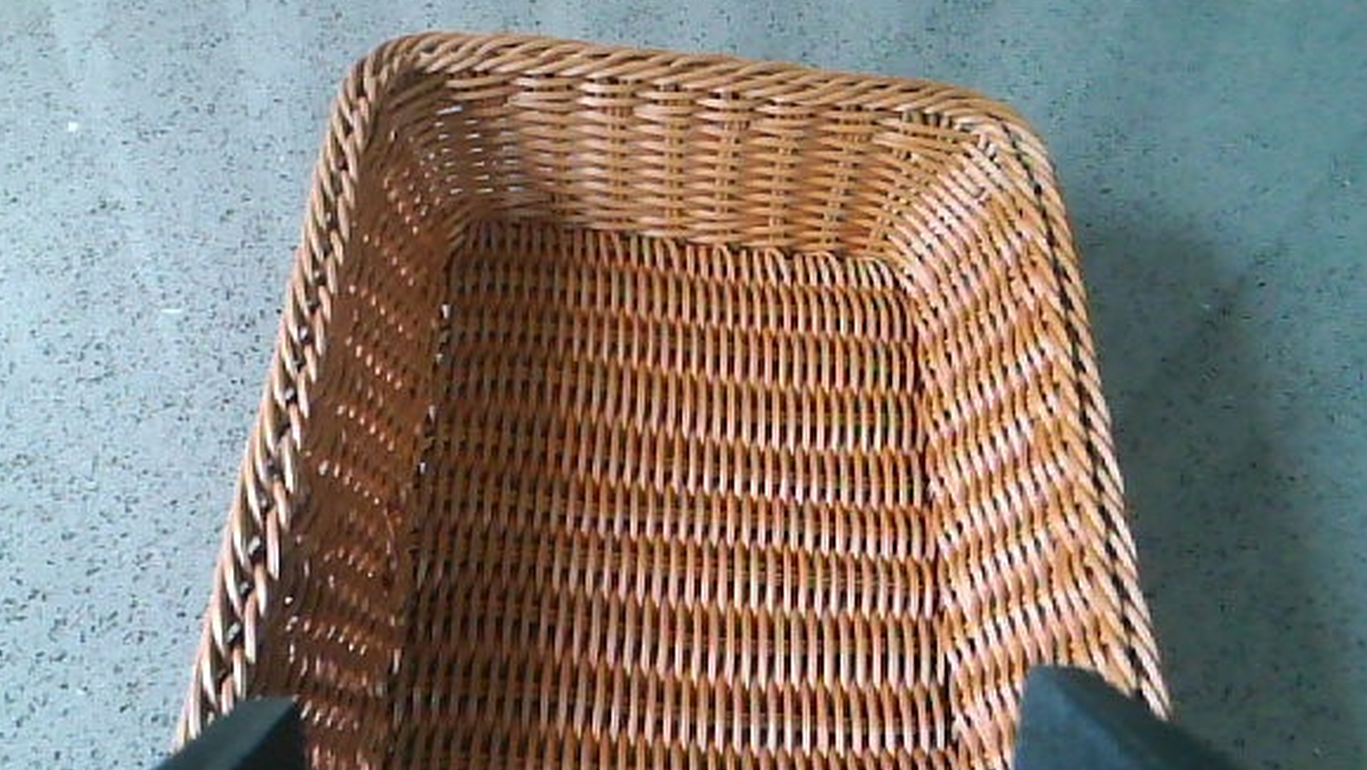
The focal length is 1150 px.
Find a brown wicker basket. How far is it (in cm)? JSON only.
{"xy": [676, 506], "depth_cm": 37.7}
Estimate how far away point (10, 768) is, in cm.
32.0
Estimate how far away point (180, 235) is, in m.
0.422
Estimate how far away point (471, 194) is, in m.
0.422
